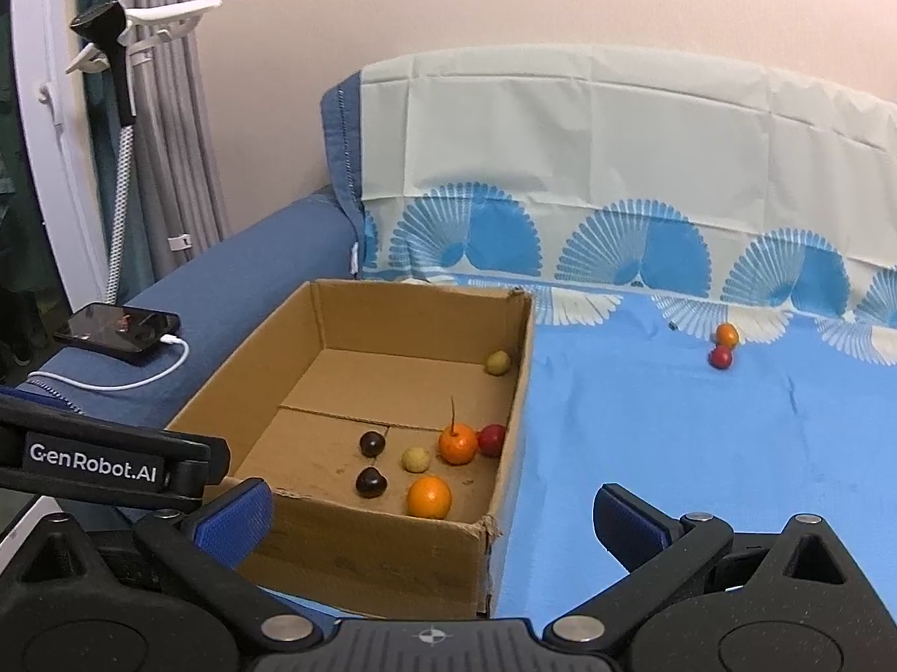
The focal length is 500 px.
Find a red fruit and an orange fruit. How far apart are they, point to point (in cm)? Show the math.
Red fruit: at (720, 358), depth ≈ 60.1 cm
Orange fruit: at (429, 498), depth ≈ 39.7 cm
Gap in the image plane ≈ 41.5 cm
Depth gap = 60.1 - 39.7 = 20.4 cm
Straight-line distance = √(gap in the image plane² + depth gap²) = √(41.5² + 20.4²) = 46.2 cm
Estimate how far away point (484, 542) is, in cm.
29.1
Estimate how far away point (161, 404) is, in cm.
42.1
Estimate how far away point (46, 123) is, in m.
0.787
